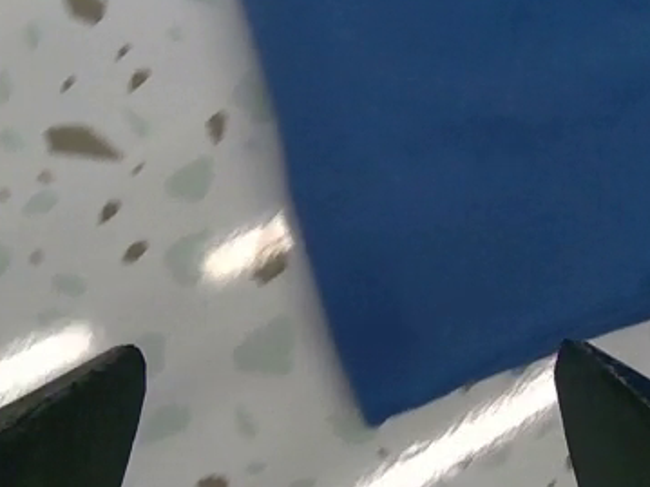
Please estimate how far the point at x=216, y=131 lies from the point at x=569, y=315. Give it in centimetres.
16.6
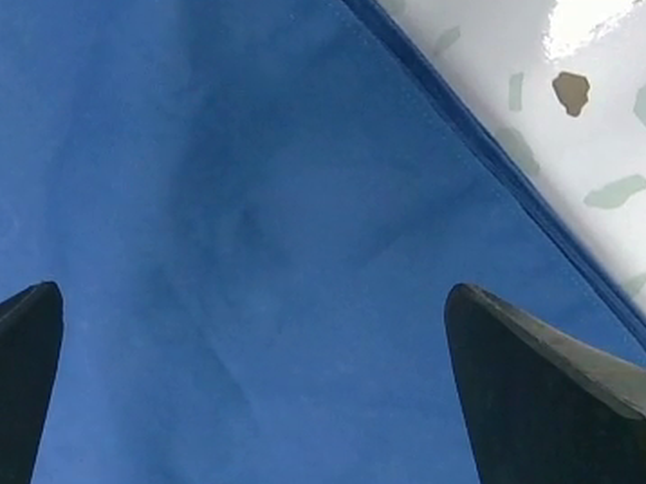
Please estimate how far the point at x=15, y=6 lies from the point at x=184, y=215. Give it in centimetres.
7.7
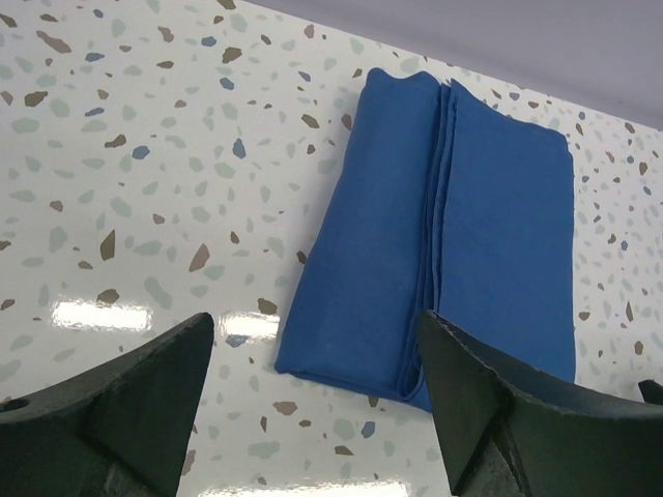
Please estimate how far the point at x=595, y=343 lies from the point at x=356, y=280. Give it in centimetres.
33.8
